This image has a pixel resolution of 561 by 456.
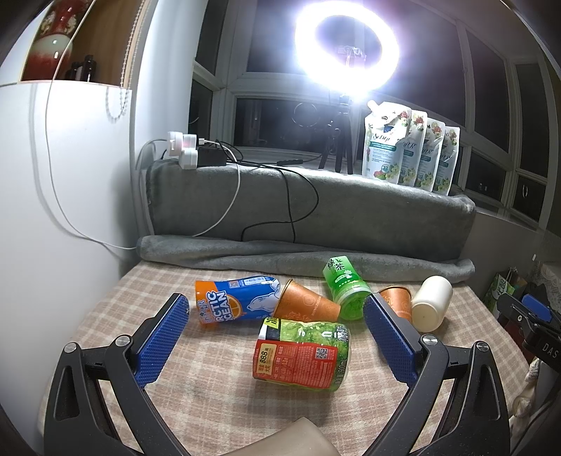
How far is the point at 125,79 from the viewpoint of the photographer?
0.290 metres

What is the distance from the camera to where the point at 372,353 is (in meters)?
0.255

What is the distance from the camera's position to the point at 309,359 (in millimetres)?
181

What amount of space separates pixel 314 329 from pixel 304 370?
45mm

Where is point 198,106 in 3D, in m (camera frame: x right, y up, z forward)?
(-0.382, 0.624, 0.884)

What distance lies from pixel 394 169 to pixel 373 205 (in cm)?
16.8

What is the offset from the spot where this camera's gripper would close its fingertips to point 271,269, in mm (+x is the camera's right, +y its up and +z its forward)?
(-9, -38, 292)

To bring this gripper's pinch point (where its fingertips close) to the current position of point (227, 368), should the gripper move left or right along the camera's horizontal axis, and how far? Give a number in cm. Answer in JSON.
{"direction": "left", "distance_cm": 6.0}

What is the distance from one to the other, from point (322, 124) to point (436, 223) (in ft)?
2.860

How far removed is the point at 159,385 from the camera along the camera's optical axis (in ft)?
0.590

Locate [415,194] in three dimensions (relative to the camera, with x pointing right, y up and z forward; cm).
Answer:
(30.5, 8.4, 39.8)

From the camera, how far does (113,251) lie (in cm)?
38.1

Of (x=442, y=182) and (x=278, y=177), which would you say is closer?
(x=278, y=177)

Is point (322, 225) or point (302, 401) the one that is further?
point (322, 225)

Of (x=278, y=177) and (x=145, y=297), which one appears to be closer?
(x=145, y=297)

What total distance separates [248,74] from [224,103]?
0.209 meters

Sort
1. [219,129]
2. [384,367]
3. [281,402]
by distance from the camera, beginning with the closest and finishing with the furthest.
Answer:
1. [281,402]
2. [384,367]
3. [219,129]

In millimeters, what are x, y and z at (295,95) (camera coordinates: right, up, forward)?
(98, 717, 965)

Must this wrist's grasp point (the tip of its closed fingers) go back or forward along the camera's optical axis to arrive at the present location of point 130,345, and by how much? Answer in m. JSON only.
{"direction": "back", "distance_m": 0.070}

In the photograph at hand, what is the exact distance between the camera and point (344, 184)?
40.2cm

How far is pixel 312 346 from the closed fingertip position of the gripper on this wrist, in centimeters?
10.2

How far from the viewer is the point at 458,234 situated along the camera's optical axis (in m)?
0.417

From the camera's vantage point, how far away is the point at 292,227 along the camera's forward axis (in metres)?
0.432

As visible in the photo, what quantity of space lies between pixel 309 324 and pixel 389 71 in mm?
578

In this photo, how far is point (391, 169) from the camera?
0.482 m

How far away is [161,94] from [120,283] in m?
0.487

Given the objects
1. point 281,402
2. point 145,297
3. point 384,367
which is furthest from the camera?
point 145,297
